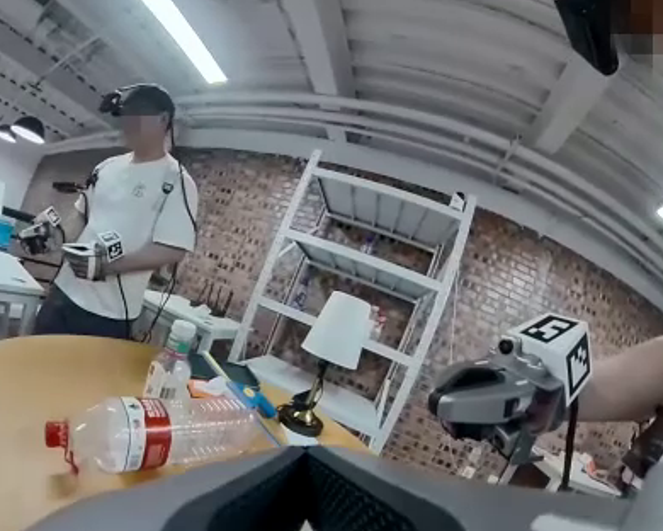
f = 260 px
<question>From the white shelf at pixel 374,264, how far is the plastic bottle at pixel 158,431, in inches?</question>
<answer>46.7 in</answer>
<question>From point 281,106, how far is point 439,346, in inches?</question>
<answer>92.5 in</answer>
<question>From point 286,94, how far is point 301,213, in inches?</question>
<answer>38.6 in</answer>
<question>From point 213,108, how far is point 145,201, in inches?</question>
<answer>81.4 in</answer>
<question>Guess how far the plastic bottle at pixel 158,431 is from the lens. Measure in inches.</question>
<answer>9.3 in</answer>
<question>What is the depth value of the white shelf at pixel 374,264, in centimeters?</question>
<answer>131.9 cm</answer>
